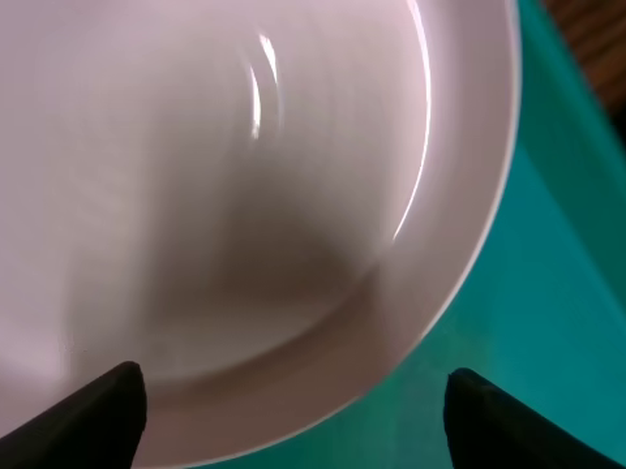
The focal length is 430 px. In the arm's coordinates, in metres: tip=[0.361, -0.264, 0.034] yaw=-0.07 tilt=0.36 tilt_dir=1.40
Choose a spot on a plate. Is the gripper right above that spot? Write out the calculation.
Plate: pixel (193, 176)
Going straight down, the gripper lands at: (290, 343)
Offset right in the image ~ -0.027 m
Offset up in the image ~ 0.048 m
Image right, in the arm's axes = (cos(yaw), sin(yaw)) = (cos(-0.07), sin(-0.07)) = (0.998, -0.070)
Image up, in the arm's axes = (-sin(yaw), cos(yaw)) = (0.070, 0.998)
Move = offset right * image right + offset up * image up = -0.027 * (0.998, -0.070) + 0.048 * (0.070, 0.998) = (-0.024, 0.050) m
Target = tip + move = (0.361, -0.264) + (-0.024, 0.050) = (0.337, -0.214) m
Length of the move = sqrt((-0.024)**2 + 0.050**2) = 0.055 m
Lined up (within 0.02 m)? 0.055 >= 0.02, so no
